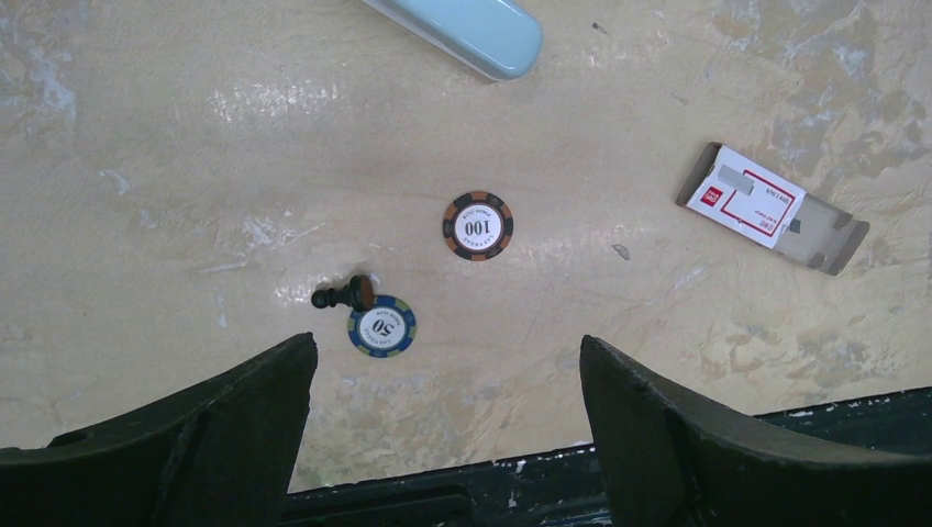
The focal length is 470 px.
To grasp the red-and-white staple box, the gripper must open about 1.6 inches.
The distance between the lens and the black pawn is 10.2 inches.
